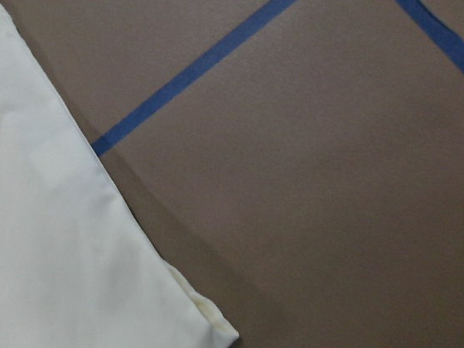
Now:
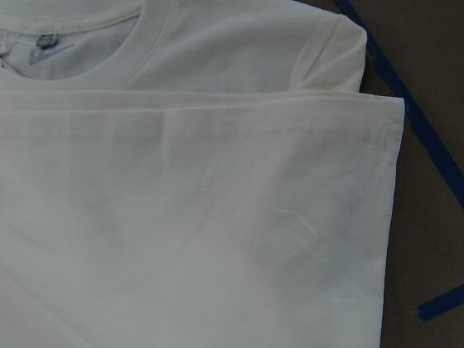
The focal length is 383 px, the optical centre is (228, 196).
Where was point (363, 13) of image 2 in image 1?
out of view
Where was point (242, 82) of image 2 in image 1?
out of view
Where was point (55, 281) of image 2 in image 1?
out of view
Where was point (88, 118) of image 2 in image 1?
out of view
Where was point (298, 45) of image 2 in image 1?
out of view
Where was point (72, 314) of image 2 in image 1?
out of view
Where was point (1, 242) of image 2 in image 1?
out of view
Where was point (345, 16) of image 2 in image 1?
out of view
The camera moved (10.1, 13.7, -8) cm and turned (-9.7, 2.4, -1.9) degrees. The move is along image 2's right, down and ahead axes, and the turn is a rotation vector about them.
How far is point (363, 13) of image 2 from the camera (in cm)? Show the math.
Same point in image 1: out of view, so can't triangulate
Depth by eye ≈ 23.6 cm
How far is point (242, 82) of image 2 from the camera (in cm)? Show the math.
Same point in image 1: out of view, so can't triangulate
Depth by eye ≈ 25.4 cm
